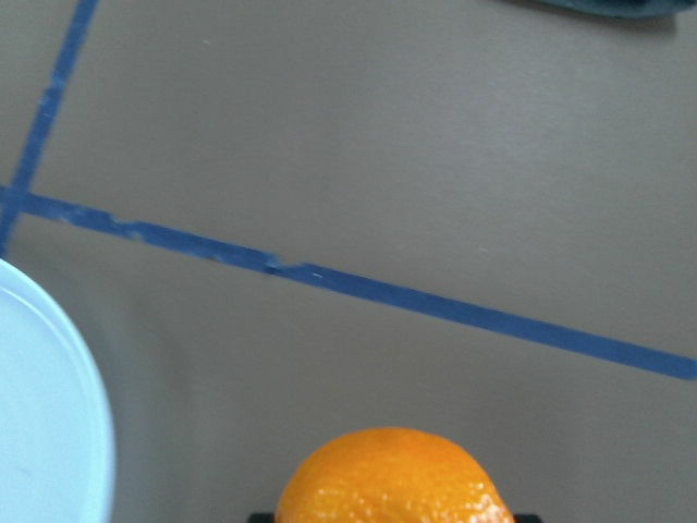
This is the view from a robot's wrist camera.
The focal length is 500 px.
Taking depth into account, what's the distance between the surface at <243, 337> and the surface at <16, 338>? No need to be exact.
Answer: 10 cm
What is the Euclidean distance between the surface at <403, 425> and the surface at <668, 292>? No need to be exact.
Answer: 14 cm
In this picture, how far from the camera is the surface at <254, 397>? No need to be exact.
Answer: 22 cm
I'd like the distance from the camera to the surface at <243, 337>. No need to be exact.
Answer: 23 cm
